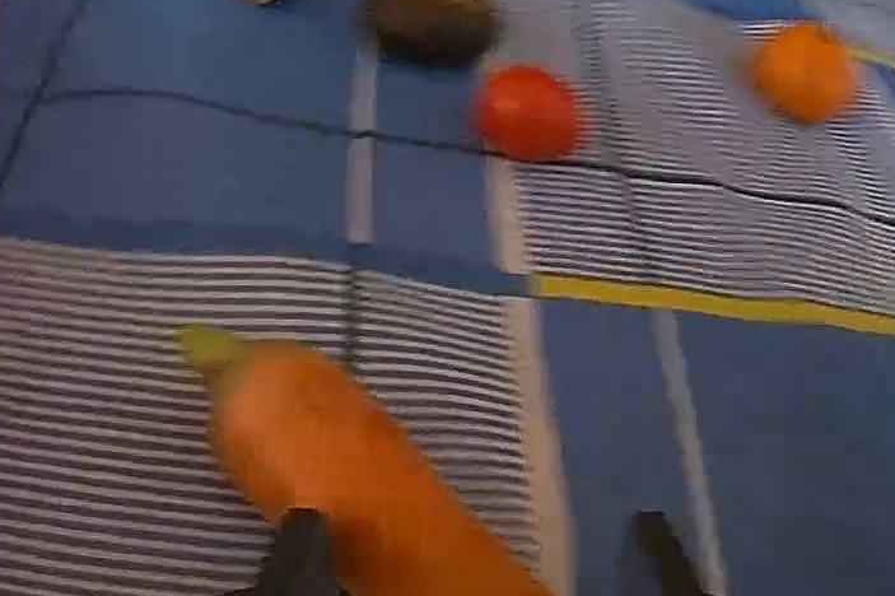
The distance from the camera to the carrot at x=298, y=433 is 12.9 cm.
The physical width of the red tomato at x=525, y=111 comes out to 3.0 cm.
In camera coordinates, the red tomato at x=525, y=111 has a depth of 20.8 cm.
